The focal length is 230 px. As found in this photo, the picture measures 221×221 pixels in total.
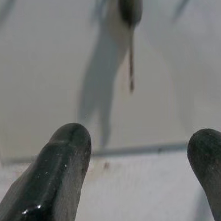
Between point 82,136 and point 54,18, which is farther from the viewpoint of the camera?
point 54,18

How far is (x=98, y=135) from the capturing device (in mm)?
207

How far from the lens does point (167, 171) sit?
0.755ft

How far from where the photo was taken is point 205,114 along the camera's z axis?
0.682 ft

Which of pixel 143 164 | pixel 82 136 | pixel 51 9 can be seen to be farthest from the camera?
pixel 143 164

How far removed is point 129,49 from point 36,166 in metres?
0.133

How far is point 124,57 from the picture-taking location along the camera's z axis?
0.183 metres

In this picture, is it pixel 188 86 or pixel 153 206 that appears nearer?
pixel 188 86

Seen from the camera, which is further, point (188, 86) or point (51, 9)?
point (188, 86)

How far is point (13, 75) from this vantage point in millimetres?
185

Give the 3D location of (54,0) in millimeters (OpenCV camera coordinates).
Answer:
(-39, -78, 167)

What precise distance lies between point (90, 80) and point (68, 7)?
0.055 meters

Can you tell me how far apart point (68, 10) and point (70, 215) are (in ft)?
0.469

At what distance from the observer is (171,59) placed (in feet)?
0.611

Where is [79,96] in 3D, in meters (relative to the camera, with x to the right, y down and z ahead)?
(-0.025, -0.012, 0.193)

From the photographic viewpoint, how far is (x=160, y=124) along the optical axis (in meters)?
0.208

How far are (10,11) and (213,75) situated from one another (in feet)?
0.543

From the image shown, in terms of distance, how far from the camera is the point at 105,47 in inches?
7.07

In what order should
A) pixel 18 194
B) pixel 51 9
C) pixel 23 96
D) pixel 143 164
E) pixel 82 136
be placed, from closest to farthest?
pixel 18 194 < pixel 82 136 < pixel 51 9 < pixel 23 96 < pixel 143 164

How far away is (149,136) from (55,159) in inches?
5.91

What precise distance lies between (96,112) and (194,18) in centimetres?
10.8

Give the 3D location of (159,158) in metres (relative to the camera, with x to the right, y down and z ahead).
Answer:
(0.049, 0.047, 0.223)

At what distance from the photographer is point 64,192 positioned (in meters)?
0.066
